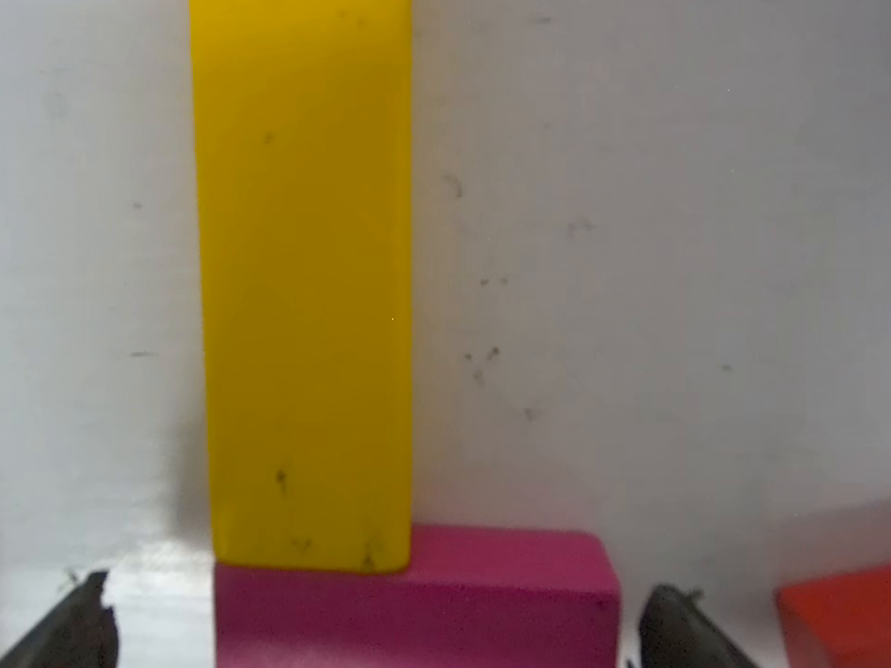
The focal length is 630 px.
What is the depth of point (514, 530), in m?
0.106
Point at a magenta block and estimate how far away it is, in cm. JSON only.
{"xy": [415, 660], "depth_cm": 9.6}
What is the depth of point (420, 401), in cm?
10.5
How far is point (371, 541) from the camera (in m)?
0.095
